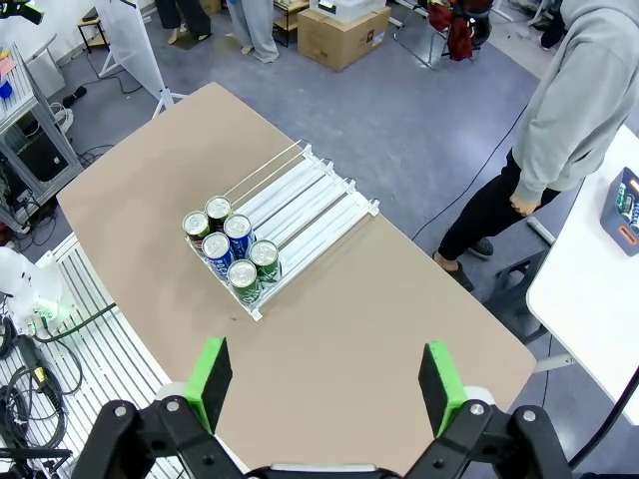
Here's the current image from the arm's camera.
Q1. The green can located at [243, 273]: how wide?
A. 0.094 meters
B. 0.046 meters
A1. B

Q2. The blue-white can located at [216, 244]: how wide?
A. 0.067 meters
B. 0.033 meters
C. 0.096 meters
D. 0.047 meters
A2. D

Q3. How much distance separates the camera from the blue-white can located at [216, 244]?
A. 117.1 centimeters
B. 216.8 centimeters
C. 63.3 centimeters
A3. C

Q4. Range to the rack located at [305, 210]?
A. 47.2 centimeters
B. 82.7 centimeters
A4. B

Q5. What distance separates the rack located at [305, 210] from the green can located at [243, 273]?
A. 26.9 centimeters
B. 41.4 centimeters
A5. A

